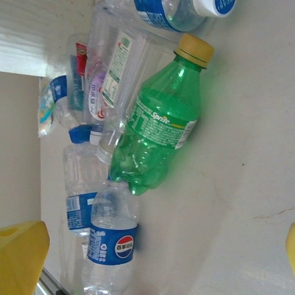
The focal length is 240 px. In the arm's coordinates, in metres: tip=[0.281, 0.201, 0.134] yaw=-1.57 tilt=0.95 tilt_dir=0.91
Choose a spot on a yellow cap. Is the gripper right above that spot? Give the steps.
Yellow cap: pixel (195, 49)
Going straight down, the gripper lands at: (290, 200)
Gap right in the image ~ -0.054 m
Gap up in the image ~ 0.116 m
Image right, in the arm's axes = (cos(yaw), sin(yaw)) = (cos(-1.57), sin(-1.57)) = (0.001, -1.000)
Image up, in the arm's axes = (-sin(yaw), cos(yaw)) = (1.000, 0.001)
Move = gap right * image right + gap up * image up = -0.054 * (0.001, -1.000) + 0.116 * (1.000, 0.001) = (0.116, 0.054) m
Goal = tip + move = (0.281, 0.201) + (0.116, 0.054) = (0.397, 0.255) m
Length of the move = sqrt(0.116**2 + 0.054**2) = 0.128 m
Lined up (within 0.02 m)? 0.128 >= 0.02, so no
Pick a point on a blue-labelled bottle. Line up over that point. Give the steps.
Blue-labelled bottle: pixel (107, 243)
Going straight down, the gripper lands at: (290, 200)
Gap right in the image ~ -0.179 m
Gap up in the image ~ -0.065 m
Image right, in the arm's axes = (cos(yaw), sin(yaw)) = (cos(-1.57), sin(-1.57)) = (0.001, -1.000)
Image up, in the arm's axes = (-sin(yaw), cos(yaw)) = (1.000, 0.001)
Move = gap right * image right + gap up * image up = -0.179 * (0.001, -1.000) + (-0.065) * (1.000, 0.001) = (-0.065, 0.179) m
Goal = tip + move = (0.281, 0.201) + (-0.065, 0.179) = (0.216, 0.380) m
Length of the move = sqrt((-0.065)**2 + 0.179**2) = 0.190 m
Lined up before the move (within 0.02 m)? 0.190 >= 0.02, so no
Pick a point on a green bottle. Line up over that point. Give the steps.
Green bottle: pixel (156, 132)
Going straight down, the gripper lands at: (290, 200)
Gap right in the image ~ -0.089 m
Gap up in the image ~ 0.052 m
Image right, in the arm's axes = (cos(yaw), sin(yaw)) = (cos(-1.57), sin(-1.57)) = (0.001, -1.000)
Image up, in the arm's axes = (-sin(yaw), cos(yaw)) = (1.000, 0.001)
Move = gap right * image right + gap up * image up = -0.089 * (0.001, -1.000) + 0.052 * (1.000, 0.001) = (0.052, 0.089) m
Goal = tip + move = (0.281, 0.201) + (0.052, 0.089) = (0.333, 0.290) m
Length of the move = sqrt(0.052**2 + 0.089**2) = 0.103 m
Lined up before the move (within 0.02 m)? 0.103 >= 0.02, so no
